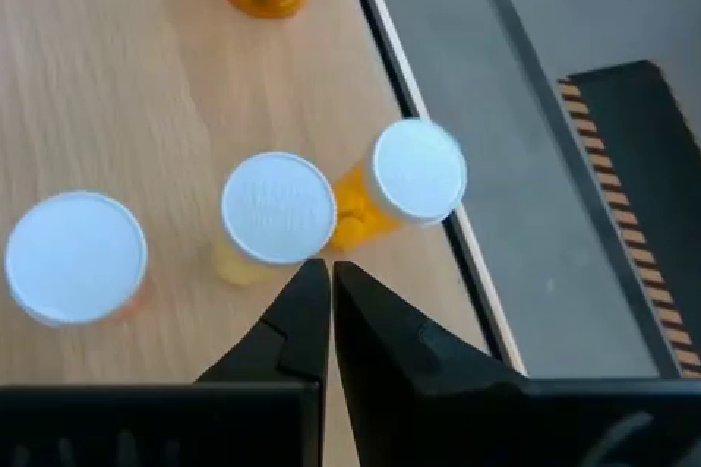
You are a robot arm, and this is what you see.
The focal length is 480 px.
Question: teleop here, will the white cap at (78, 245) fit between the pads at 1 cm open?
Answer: no

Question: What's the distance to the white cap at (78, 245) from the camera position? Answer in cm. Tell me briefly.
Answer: About 9.5 cm.

